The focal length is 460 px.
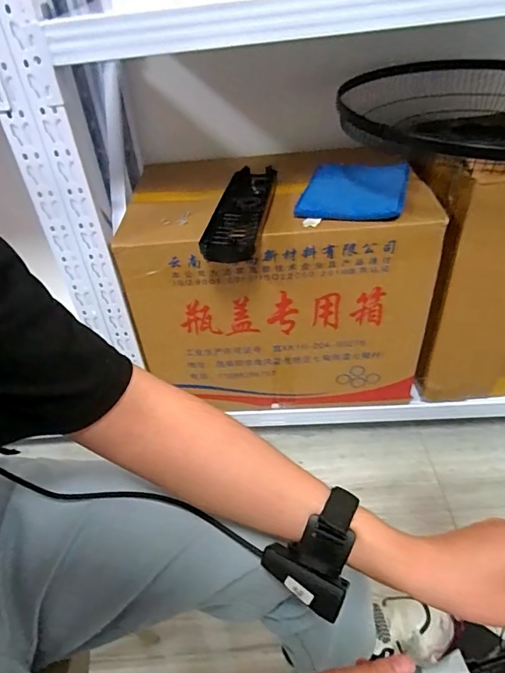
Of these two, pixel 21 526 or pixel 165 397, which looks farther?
pixel 21 526

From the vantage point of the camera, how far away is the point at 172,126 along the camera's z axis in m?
1.089

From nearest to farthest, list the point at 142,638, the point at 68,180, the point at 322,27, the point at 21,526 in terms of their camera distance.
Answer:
the point at 21,526, the point at 322,27, the point at 68,180, the point at 142,638

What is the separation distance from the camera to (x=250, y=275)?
2.745ft

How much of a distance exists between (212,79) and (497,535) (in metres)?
1.024

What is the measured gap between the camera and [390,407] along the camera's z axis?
1081 millimetres

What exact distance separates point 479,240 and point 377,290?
0.193 meters

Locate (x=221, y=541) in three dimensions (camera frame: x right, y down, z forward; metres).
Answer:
(-0.029, 0.188, 0.417)

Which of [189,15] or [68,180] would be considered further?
[68,180]

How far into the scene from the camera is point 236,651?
32.05 inches

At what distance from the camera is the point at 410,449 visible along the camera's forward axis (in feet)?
3.809

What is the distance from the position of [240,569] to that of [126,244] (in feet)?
1.933

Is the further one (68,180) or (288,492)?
(68,180)

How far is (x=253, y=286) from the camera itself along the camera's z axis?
84.9 centimetres

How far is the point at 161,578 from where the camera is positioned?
41.6 cm

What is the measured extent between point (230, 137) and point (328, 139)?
229mm

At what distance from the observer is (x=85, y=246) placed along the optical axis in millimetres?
805

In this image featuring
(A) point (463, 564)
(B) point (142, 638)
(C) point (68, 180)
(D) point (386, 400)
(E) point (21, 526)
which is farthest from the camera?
(D) point (386, 400)

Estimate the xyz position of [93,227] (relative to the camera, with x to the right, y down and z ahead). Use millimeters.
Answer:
(-277, -187, 785)

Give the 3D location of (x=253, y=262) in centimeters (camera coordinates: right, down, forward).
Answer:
(0.0, -13.0, 82.1)

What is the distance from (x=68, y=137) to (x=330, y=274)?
48.4 centimetres

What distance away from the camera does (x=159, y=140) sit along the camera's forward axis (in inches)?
43.84

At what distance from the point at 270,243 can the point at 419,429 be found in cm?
68.5
